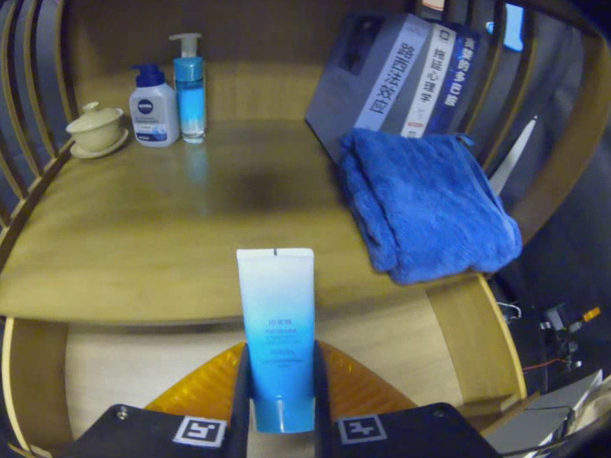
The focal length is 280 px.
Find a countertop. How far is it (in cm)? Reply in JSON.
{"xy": [175, 214], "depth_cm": 26.0}
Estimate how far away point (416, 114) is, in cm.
28.2
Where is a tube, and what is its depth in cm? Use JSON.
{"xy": [276, 333], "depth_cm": 12.9}
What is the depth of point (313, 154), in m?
0.366
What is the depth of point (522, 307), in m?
0.791
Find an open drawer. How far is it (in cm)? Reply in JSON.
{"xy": [115, 359], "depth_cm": 25.8}
